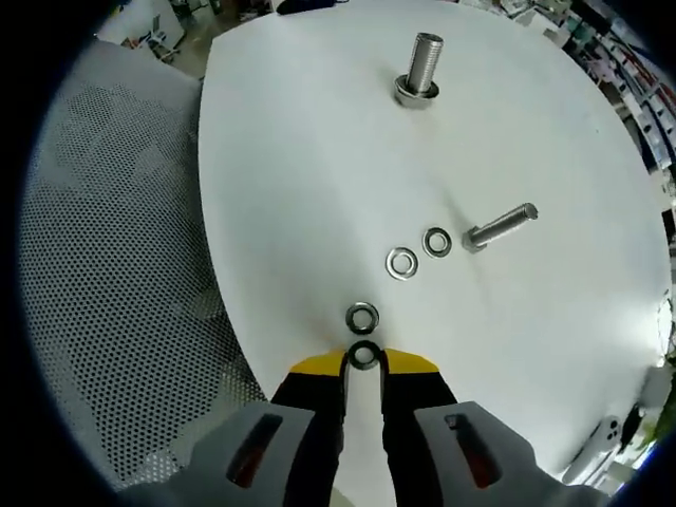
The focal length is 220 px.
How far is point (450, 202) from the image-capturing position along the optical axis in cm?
14.2

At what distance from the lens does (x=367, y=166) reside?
0.146 metres

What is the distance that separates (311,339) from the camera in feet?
0.414

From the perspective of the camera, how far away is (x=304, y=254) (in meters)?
0.135

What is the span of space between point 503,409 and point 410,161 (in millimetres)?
207

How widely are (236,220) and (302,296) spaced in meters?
0.072

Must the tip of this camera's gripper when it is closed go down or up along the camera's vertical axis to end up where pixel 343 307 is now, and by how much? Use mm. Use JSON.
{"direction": "up", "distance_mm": 23}

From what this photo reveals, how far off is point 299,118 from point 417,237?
0.432 feet

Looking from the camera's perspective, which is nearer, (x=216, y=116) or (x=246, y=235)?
(x=246, y=235)

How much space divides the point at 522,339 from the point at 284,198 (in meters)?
0.202

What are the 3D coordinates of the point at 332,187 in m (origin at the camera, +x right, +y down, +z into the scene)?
(-0.016, -0.043, 0.143)

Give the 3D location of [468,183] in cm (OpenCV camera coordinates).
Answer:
(8.3, -5.1, 14.5)

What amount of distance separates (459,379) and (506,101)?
0.916 ft

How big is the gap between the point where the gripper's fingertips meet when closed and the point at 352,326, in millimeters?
18

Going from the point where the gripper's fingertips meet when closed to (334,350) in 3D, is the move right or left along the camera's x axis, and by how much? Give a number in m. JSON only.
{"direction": "left", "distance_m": 0.024}

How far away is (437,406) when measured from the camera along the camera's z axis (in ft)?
0.204

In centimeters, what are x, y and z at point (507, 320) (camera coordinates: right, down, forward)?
(10.8, 4.8, 12.7)

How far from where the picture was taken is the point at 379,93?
0.160m

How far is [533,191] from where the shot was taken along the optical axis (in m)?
0.145

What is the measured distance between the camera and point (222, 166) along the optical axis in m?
0.148

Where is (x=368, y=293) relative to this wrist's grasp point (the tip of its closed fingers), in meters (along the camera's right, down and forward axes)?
(-0.004, -0.032, 0.004)

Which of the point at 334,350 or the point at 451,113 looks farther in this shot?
the point at 451,113

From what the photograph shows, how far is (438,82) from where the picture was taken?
16.6cm

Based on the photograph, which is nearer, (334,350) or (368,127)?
(334,350)

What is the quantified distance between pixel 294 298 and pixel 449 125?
0.180 metres
